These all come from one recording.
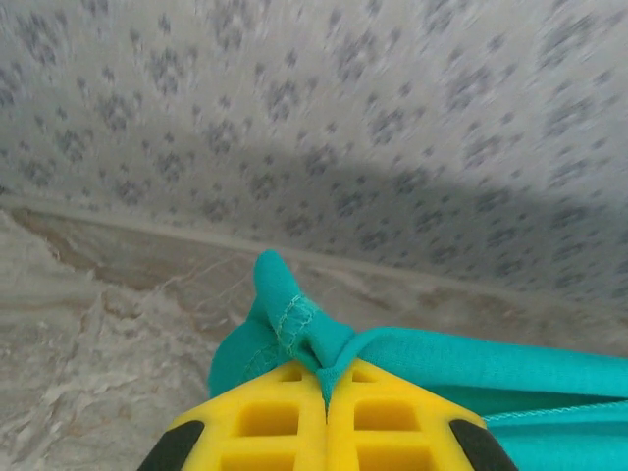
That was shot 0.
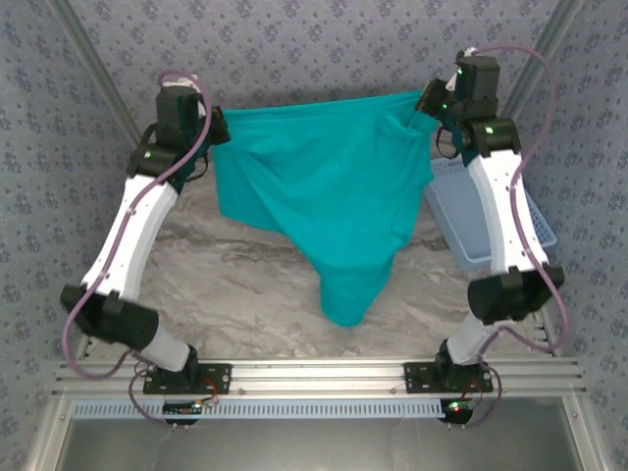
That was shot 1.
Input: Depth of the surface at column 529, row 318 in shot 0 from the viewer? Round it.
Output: 0.61 m.
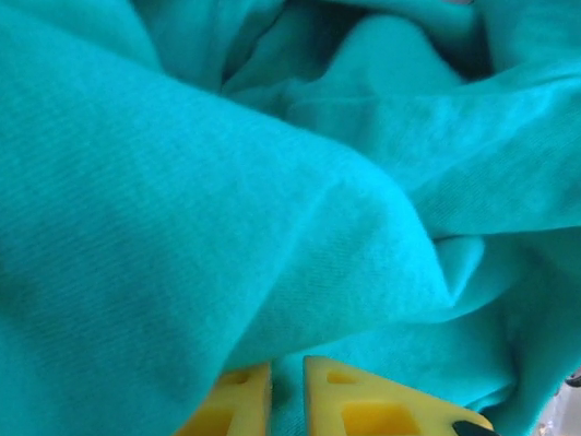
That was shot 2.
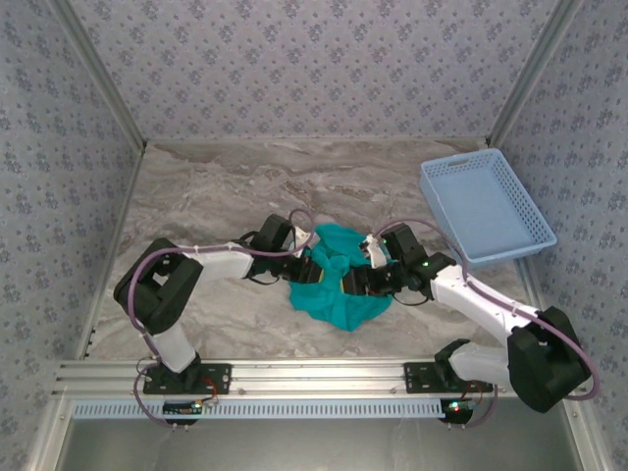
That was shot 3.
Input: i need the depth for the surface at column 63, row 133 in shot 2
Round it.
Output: 0.05 m.
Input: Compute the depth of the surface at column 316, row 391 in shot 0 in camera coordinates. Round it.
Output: 0.07 m.
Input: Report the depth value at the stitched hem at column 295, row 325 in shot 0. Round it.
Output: 0.09 m.
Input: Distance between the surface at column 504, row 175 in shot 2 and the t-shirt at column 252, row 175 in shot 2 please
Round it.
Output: 0.06 m.
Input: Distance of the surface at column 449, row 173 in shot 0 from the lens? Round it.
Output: 0.47 m.
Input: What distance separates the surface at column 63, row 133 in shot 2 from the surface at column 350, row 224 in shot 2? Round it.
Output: 0.04 m.
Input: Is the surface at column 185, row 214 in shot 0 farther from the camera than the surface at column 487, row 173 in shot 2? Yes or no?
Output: Yes.
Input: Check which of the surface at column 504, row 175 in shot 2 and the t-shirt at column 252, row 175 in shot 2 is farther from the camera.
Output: The surface at column 504, row 175 in shot 2.
